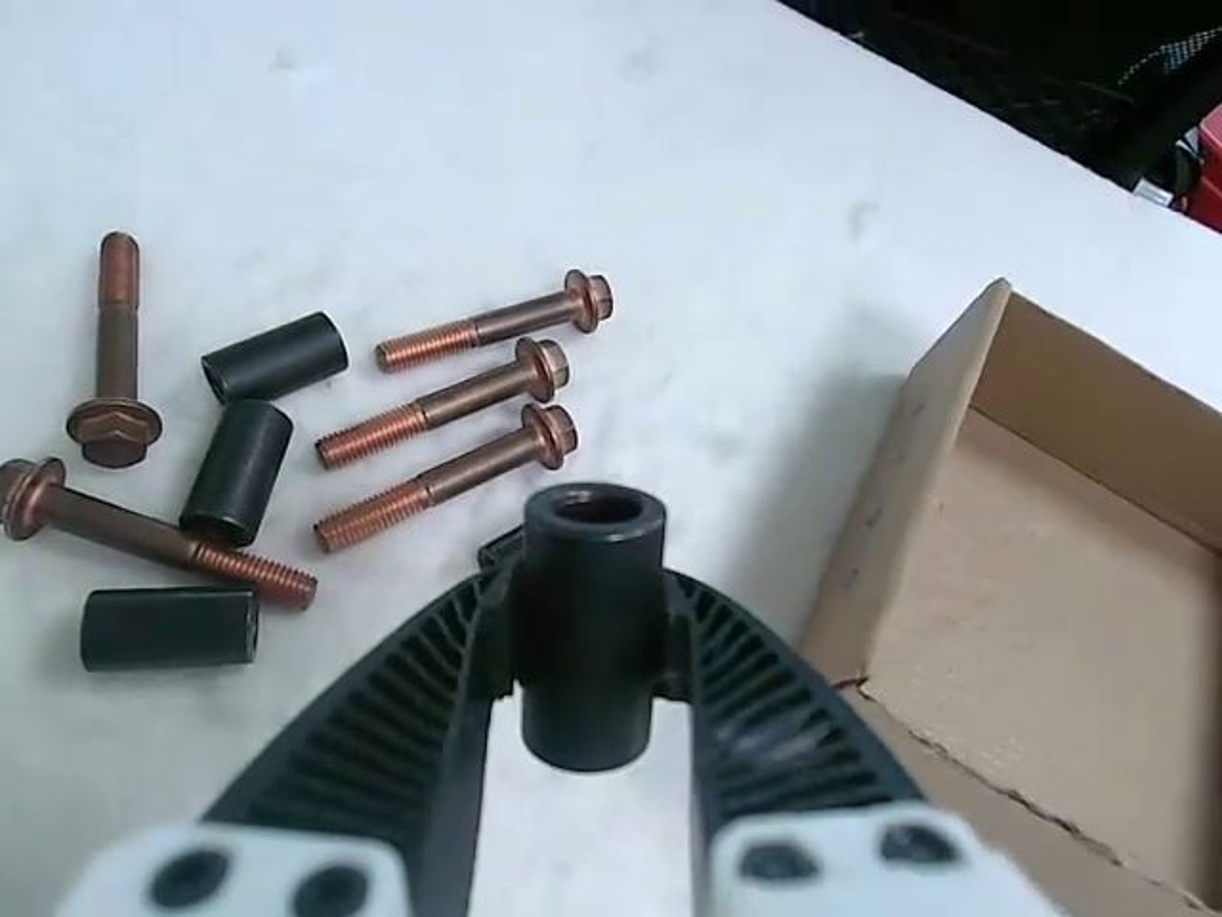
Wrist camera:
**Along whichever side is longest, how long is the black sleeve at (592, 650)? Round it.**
4 centimetres

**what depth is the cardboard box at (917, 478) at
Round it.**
24 centimetres

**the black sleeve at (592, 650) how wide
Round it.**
2 centimetres

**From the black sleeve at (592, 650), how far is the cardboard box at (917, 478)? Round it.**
15 centimetres

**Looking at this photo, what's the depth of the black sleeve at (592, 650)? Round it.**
12 centimetres

